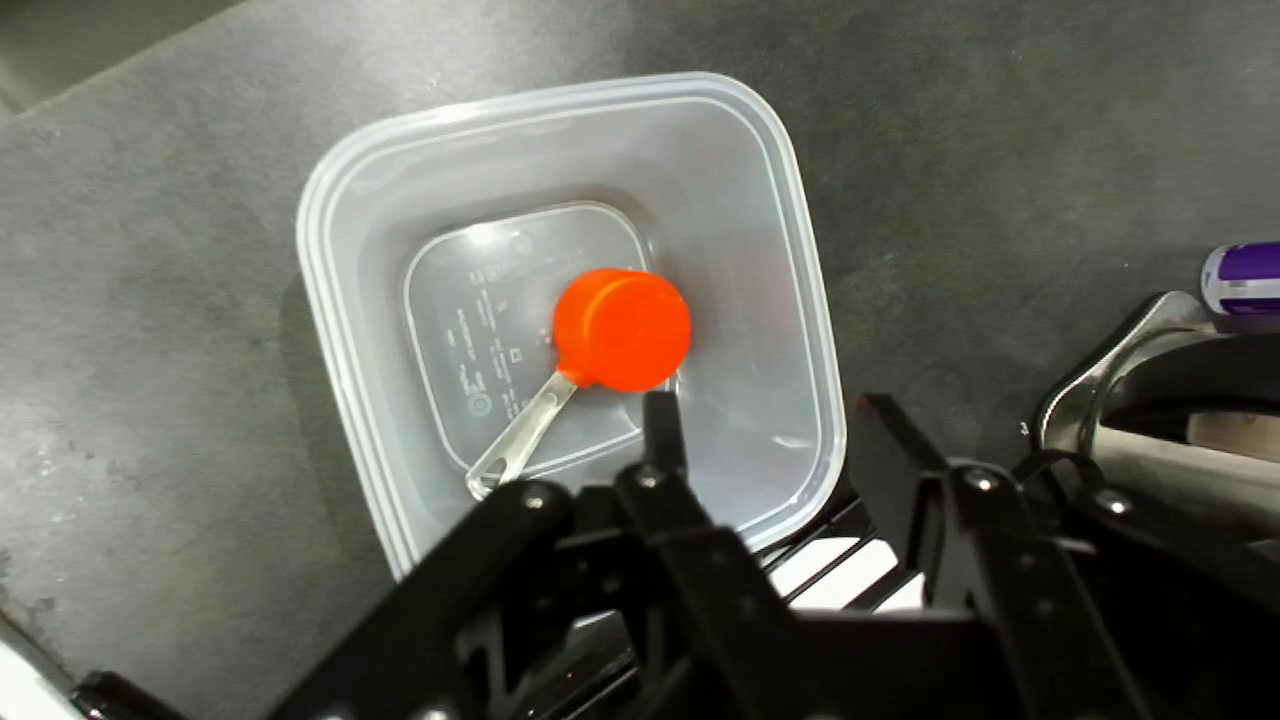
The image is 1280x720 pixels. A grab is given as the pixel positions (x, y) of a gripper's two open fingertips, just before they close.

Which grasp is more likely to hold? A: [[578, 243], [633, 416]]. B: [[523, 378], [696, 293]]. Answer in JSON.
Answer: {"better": "A", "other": "blocked"}

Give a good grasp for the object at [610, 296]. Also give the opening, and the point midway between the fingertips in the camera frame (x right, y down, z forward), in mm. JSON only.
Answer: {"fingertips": [[602, 409], [621, 248]], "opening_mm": 71, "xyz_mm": [-13, -13, 322]}

